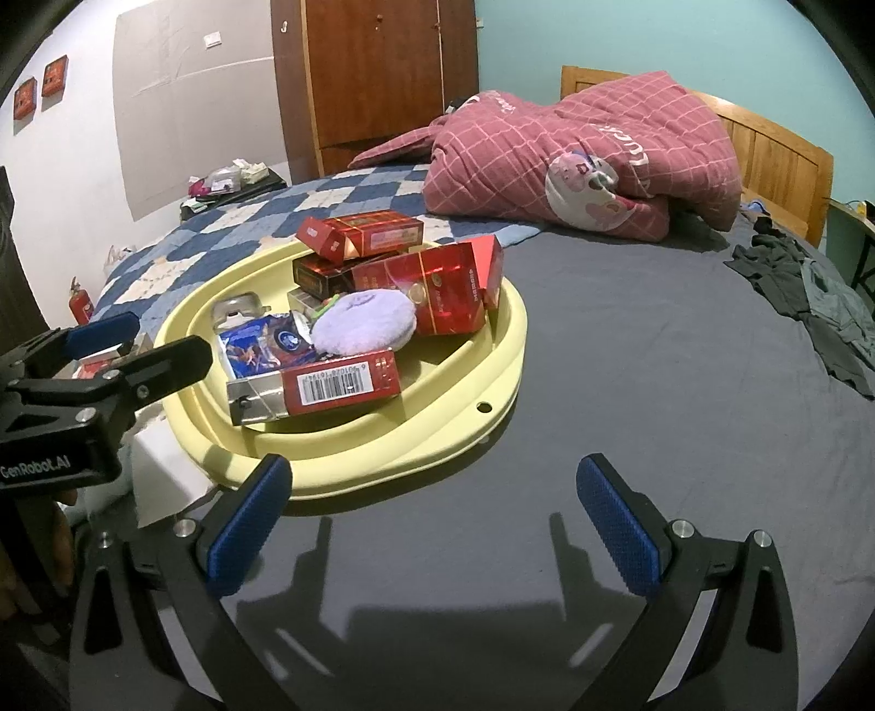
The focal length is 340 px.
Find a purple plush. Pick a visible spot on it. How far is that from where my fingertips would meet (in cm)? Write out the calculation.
Where the fingertips would meet: pixel (435, 455), depth ≈ 12.9 cm
Purple plush: pixel (378, 319), depth ≈ 18.0 cm
Ahead = object depth - fingertip depth = 18.0 - 12.9 = 5.1 cm
Right of the fingertips ≈ -3.1 cm
Down from the fingertips ≈ -6.0 cm
Straight-line distance = sqrt(ahead^2 + right^2 + down^2) = sqrt(5.1^2 + (-3.1)^2 + (-6.0)^2) = 8.5 cm
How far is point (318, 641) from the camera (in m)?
0.098
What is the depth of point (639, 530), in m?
0.067
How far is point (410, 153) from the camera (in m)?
0.764
